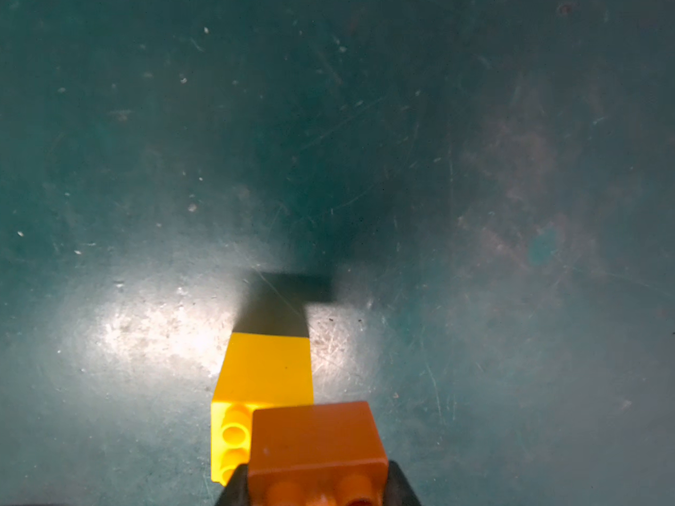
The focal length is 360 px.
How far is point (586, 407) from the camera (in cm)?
16.9
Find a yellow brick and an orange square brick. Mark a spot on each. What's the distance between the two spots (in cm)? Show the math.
Yellow brick: pixel (265, 377), depth ≈ 12.3 cm
Orange square brick: pixel (318, 462), depth ≈ 7.4 cm
Offset across the image ≈ 1.7 cm
Depth offset = 12.3 − 7.4 = 4.9 cm
Total distance = √(offset across the image² + depth offset²) = √(1.7² + 4.9²) = 5.2 cm
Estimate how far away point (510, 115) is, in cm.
12.2
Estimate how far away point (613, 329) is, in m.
0.154
